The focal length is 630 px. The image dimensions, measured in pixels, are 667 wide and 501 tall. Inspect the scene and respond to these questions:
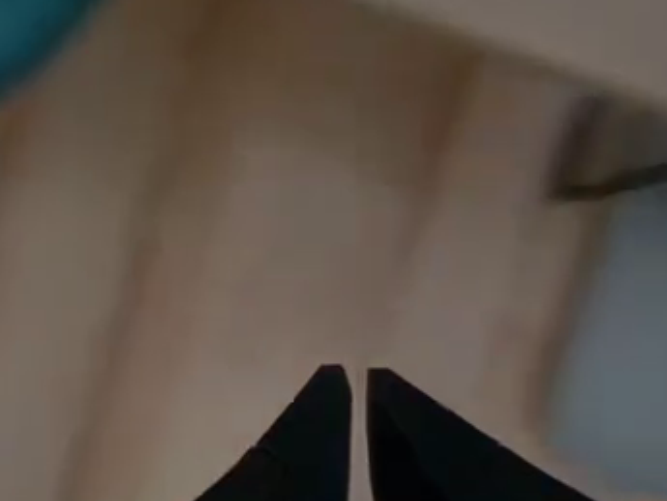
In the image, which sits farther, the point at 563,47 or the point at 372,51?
the point at 372,51

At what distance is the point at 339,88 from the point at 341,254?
0.276 feet

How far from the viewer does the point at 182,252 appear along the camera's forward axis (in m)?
0.316

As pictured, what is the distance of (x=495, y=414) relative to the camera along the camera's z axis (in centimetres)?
32.5

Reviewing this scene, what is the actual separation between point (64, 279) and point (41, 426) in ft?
0.254

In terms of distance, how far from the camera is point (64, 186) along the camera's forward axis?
0.312 m

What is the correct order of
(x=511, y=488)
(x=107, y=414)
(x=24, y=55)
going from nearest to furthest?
(x=511, y=488) → (x=24, y=55) → (x=107, y=414)

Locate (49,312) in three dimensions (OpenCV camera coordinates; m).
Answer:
(-0.146, 0.032, 0.311)

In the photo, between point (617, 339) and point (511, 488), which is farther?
point (617, 339)

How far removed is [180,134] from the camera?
0.317m

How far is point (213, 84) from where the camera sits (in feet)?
1.044

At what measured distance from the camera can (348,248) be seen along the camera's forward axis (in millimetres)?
322

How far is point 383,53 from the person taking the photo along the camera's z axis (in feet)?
1.066

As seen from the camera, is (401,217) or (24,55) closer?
(24,55)

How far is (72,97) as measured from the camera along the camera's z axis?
0.313 metres

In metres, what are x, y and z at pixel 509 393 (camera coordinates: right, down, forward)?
(0.091, 0.074, 0.326)

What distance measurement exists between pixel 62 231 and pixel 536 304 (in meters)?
0.246

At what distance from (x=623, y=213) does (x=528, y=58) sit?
17.8 centimetres

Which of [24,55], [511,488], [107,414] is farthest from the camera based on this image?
[107,414]

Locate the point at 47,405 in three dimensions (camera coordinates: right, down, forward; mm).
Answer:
(-148, 80, 310)

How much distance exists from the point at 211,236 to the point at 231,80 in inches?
3.13

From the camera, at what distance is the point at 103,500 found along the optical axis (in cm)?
31.1

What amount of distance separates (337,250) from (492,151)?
0.094 metres
